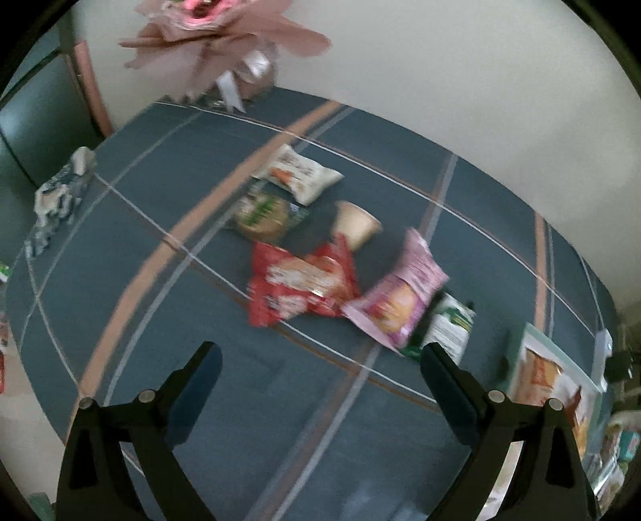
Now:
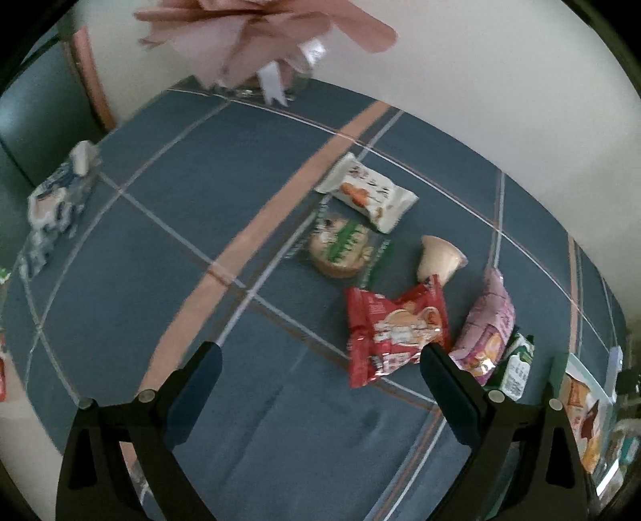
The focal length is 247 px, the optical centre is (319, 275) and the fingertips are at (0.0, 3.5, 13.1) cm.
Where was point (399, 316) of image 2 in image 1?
[293, 263]
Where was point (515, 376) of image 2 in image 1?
[443, 339]
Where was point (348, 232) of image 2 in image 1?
[267, 203]
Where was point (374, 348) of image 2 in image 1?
[269, 289]
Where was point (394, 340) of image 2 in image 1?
[287, 283]
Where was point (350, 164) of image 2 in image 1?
[282, 153]
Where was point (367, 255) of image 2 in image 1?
[279, 220]
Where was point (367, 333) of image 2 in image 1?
[263, 276]
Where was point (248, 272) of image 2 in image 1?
[191, 239]
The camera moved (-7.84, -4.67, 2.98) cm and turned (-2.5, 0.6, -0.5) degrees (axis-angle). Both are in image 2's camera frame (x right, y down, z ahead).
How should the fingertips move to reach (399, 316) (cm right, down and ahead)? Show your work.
In image 1: (293, 263)
Lens distortion: small
With the camera's turn undone = (293, 263) rotated by (2.5, -0.6, 0.5) degrees = (290, 252)
Disparity in x = 290 − 399 = -109 px
Pixels from centre = 290 − 319 = -29 px
Depth = (focal length × move right − pixels from centre × move ahead) / disparity = (247 × (-7.84) − (-29) × 2.98) / (-109) = (-1936.48 − (-86.42)) / (-109) = -1850.06 / (-109) = 17.0 cm
Right of the camera ≈ 5.8 cm
Down from the camera ≈ 3.0 cm
From the fingertips = (right, down, depth) − fingertips = (5.8, 3.0, 17.0) − (0.0, 3.5, 13.1) = (5.8, -0.5, 3.9) cm
Between the fingers? no
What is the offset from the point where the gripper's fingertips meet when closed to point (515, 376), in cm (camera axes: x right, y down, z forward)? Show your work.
In image 1: (443, 339)
Lens distortion: too large to triangulate
Depth ≈ 16.0 cm
Right of the camera ≈ 18.2 cm
Down from the camera ≈ 9.4 cm
From the fingertips = (right, down, depth) − fingertips = (18.2, 9.4, 16.0) − (0.0, 3.5, 13.1) = (18.2, 5.9, 2.9) cm
Between the fingers? no
